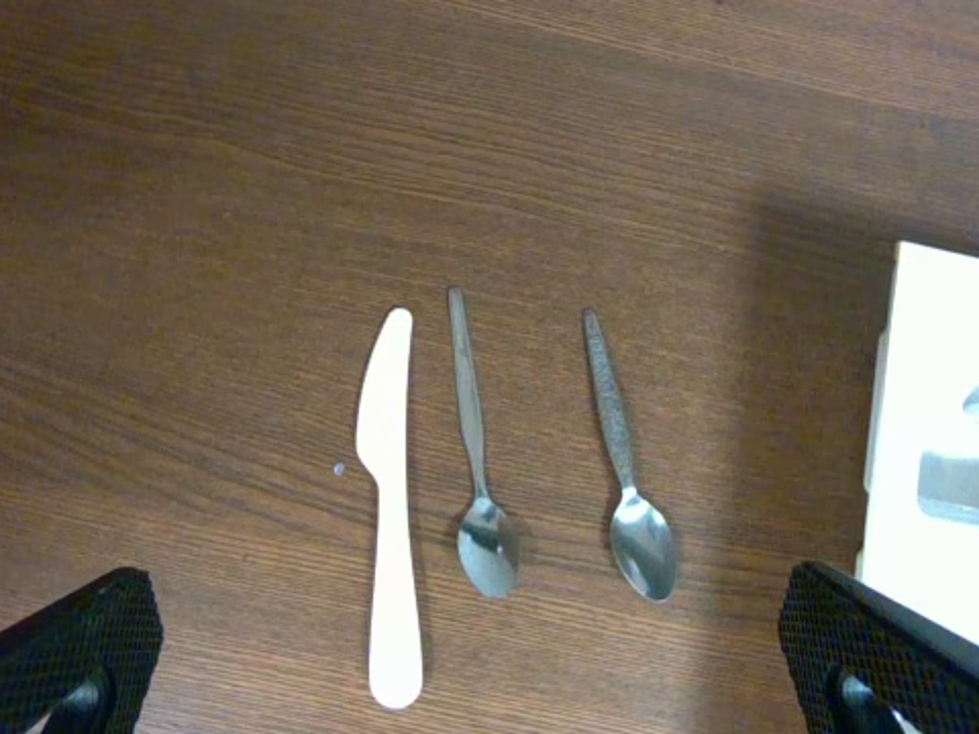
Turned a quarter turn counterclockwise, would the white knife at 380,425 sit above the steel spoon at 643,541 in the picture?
no
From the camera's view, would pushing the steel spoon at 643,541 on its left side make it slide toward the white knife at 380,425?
no
